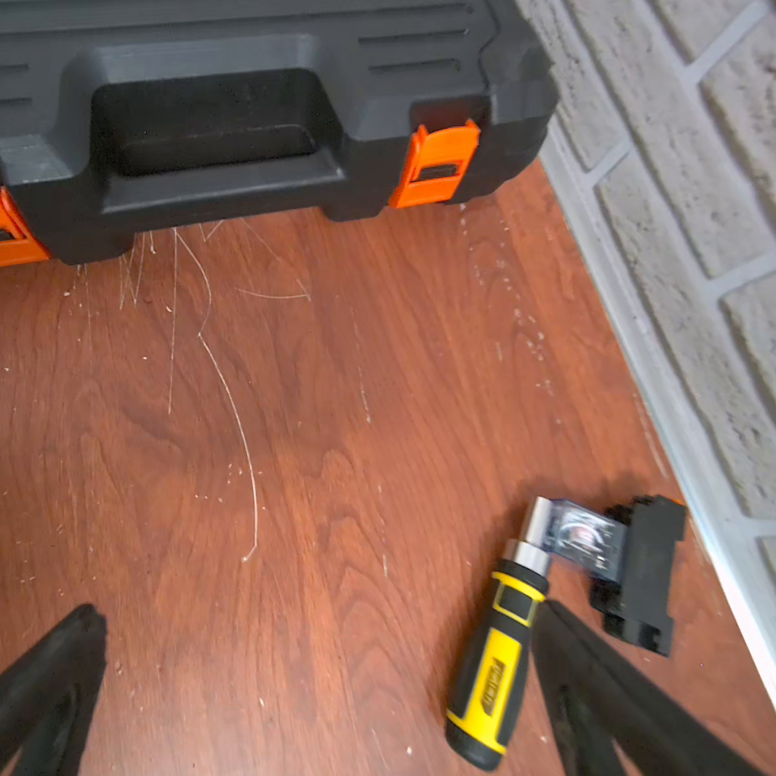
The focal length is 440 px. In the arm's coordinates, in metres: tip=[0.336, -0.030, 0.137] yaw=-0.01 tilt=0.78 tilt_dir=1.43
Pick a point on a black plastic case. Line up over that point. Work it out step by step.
Black plastic case: at (145, 114)
Where the gripper would land: (296, 577)
Error right in the image ≈ -0.080 m
Error up in the image ≈ 0.190 m
Image right, in the arm's axes = (cos(yaw), sin(yaw)) = (cos(-0.01), sin(-0.01)) = (1.000, -0.010)
Image up, in the arm's axes = (-sin(yaw), cos(yaw)) = (0.010, 1.000)
Move = error right × image right + error up × image up = -0.080 × (1.000, -0.010) + 0.190 × (0.010, 1.000) = (-0.078, 0.191) m
New position = tip + move = (0.336, -0.030) + (-0.078, 0.191) = (0.258, 0.161) m
Distance to move = √((-0.078)² + 0.191²) = 0.206 m
Lined up to begin with (within 0.02 m)? 0.206 ≥ 0.02, so no
